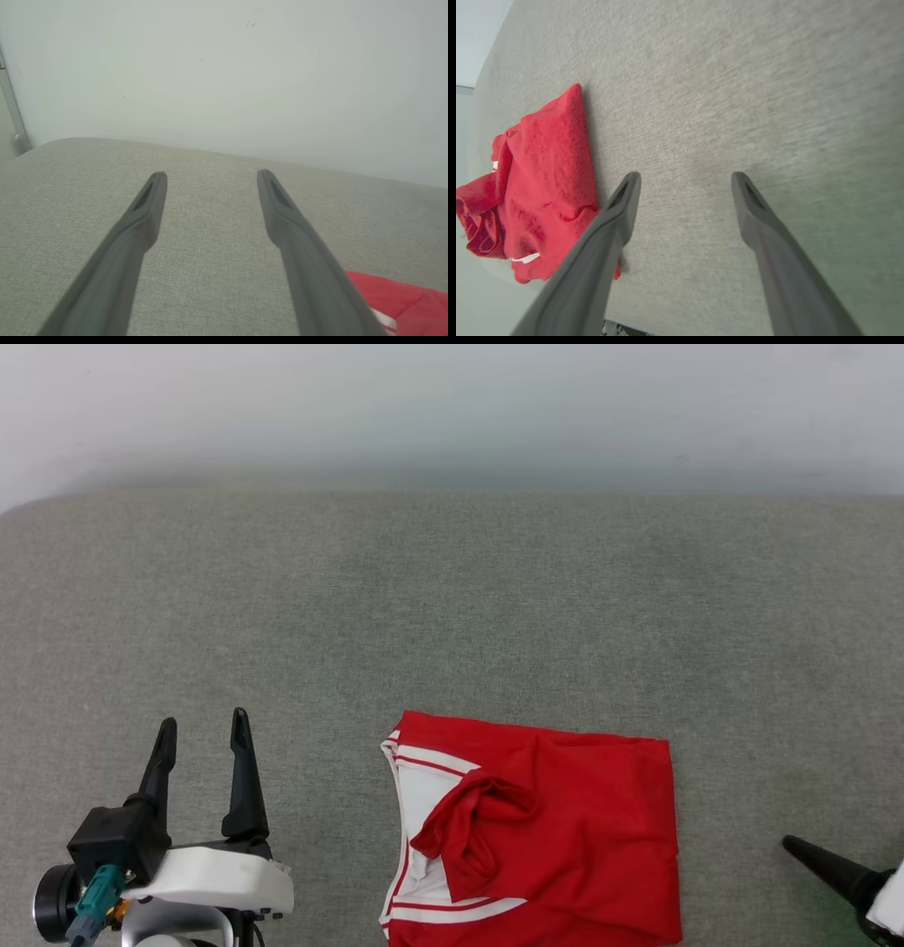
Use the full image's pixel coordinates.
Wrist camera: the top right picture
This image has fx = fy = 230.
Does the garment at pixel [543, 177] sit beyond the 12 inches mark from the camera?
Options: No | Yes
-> No
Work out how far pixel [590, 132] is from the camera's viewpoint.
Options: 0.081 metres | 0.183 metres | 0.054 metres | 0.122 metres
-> 0.183 metres
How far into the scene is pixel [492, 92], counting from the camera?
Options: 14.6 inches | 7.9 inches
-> 14.6 inches
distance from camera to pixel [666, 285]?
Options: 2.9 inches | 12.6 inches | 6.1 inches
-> 6.1 inches
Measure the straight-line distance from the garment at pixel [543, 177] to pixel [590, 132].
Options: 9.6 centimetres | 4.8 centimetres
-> 4.8 centimetres
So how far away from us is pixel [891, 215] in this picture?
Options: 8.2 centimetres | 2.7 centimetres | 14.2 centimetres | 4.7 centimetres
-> 8.2 centimetres
